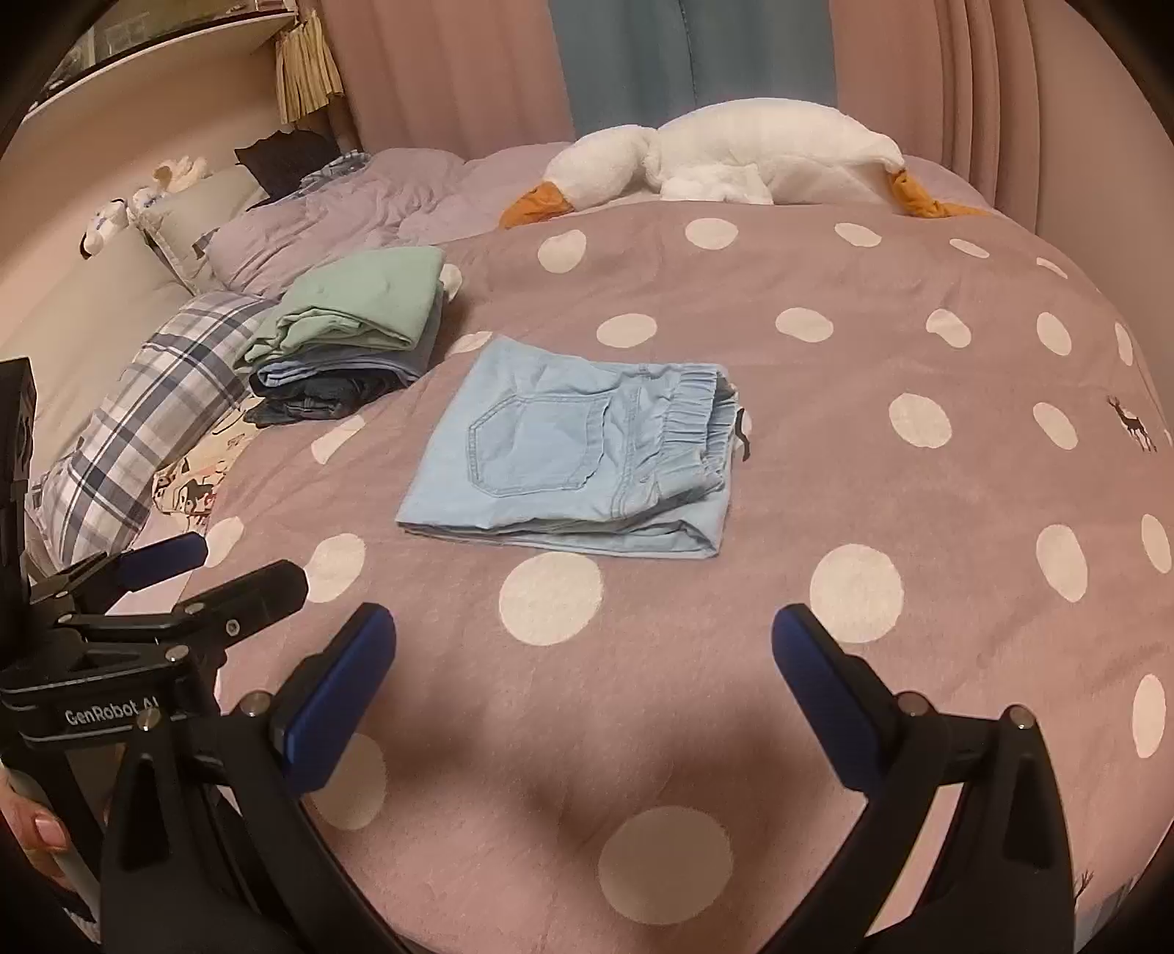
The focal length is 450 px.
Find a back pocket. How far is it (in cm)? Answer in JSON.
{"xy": [536, 442], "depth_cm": 35.1}
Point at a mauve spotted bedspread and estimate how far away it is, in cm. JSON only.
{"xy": [585, 759], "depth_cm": 20.5}
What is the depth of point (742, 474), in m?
0.317
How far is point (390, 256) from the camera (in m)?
0.462
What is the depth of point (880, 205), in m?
0.501
